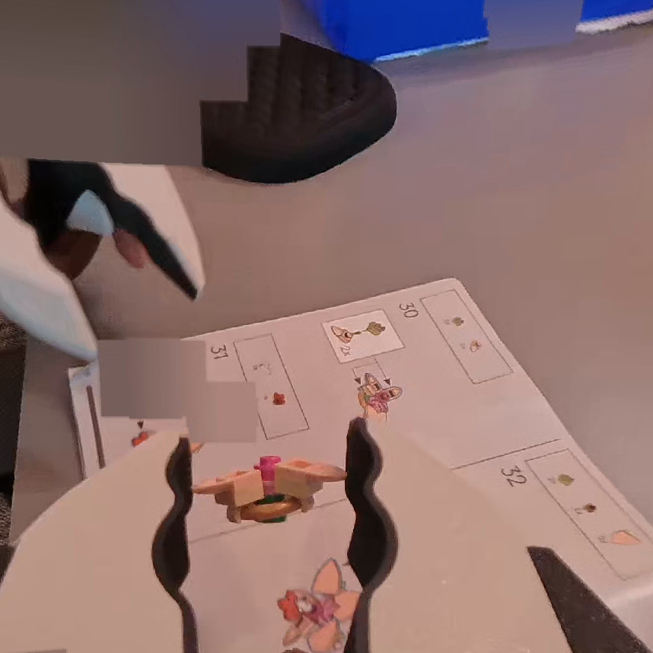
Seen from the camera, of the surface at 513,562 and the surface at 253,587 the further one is the surface at 253,587.
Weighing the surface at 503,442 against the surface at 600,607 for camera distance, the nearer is the surface at 600,607.
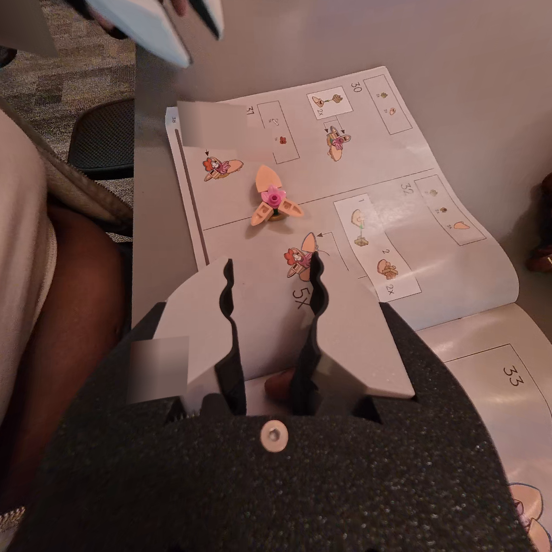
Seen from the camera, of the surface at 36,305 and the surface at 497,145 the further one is the surface at 497,145.
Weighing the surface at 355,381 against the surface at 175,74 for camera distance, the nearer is the surface at 355,381.
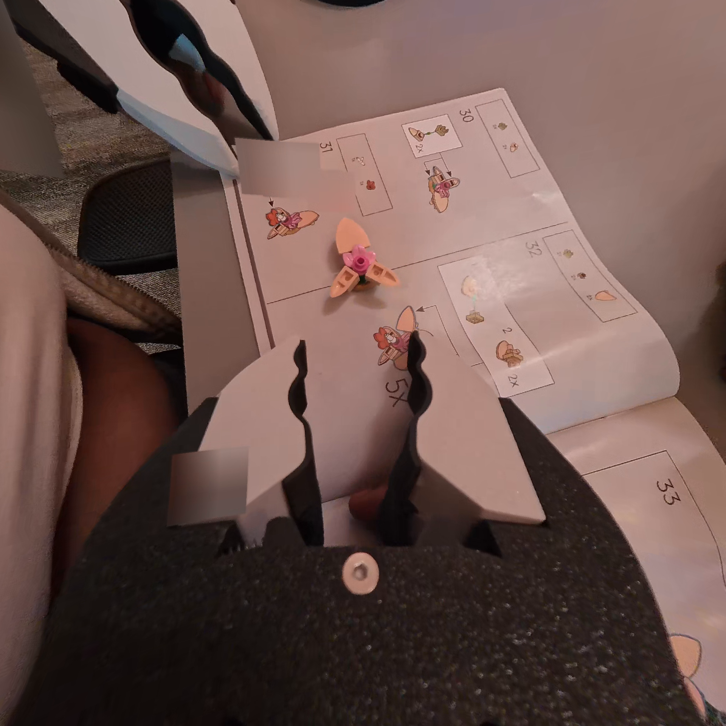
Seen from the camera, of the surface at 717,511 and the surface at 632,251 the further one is the surface at 632,251.
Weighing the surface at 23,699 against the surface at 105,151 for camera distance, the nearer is the surface at 23,699.
